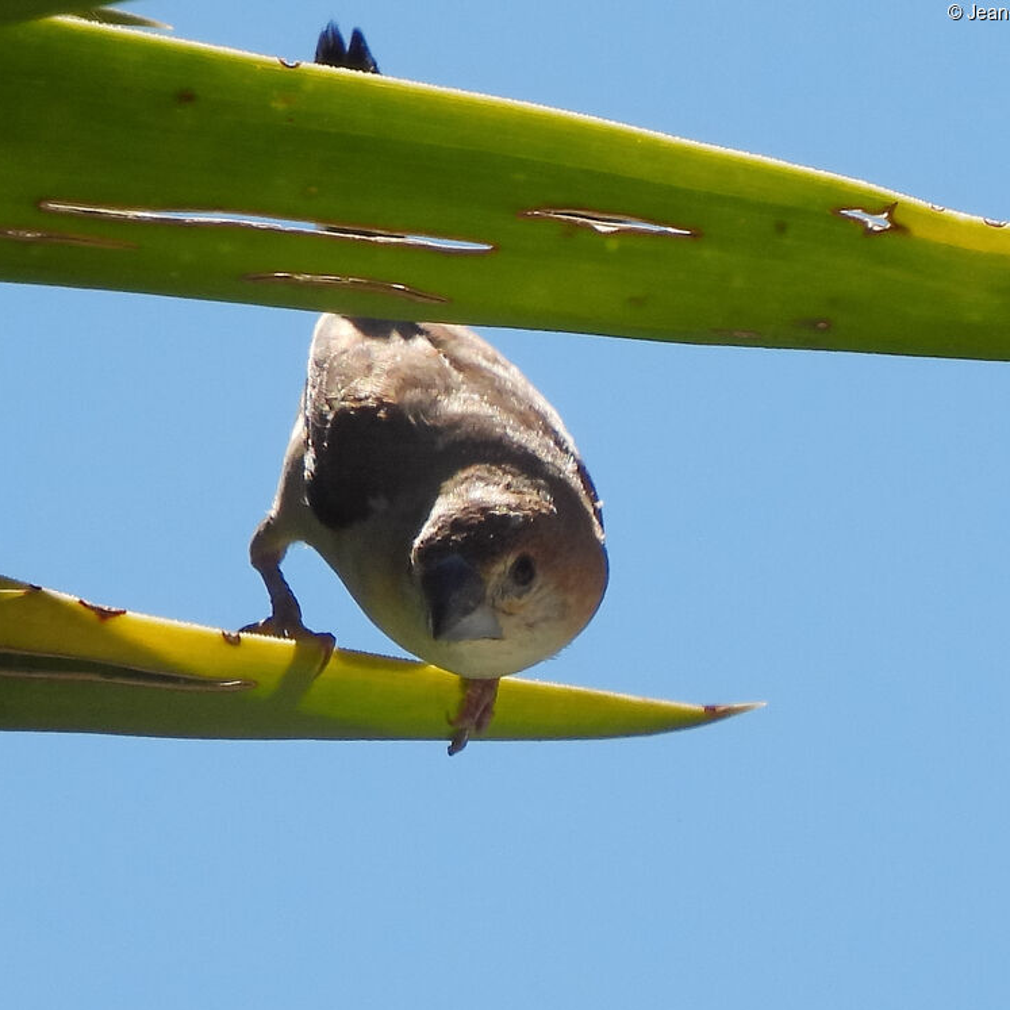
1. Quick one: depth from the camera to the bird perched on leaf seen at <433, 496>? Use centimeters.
About 24.7 cm from the camera.
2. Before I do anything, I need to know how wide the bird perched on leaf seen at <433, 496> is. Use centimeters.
My estimate is 4.3 cm.
